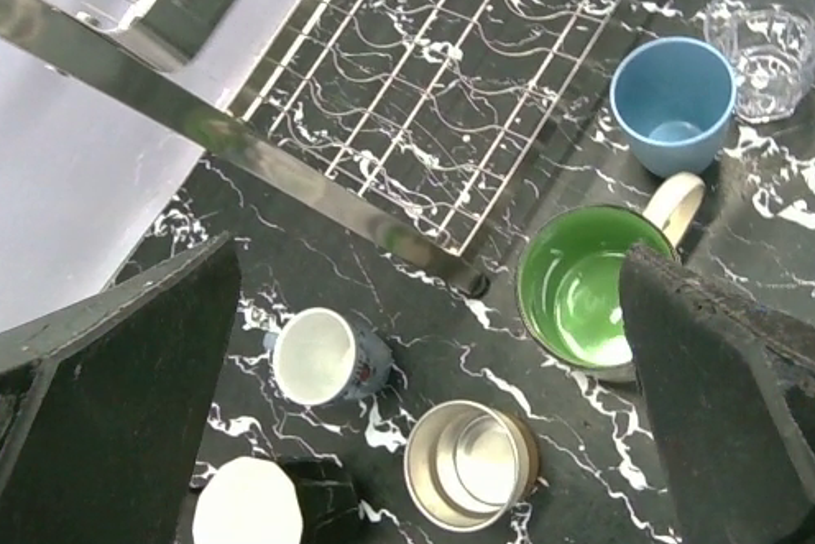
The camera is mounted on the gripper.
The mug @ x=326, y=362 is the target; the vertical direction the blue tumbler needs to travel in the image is down.
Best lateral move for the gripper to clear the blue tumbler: left.
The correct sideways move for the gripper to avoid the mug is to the right.
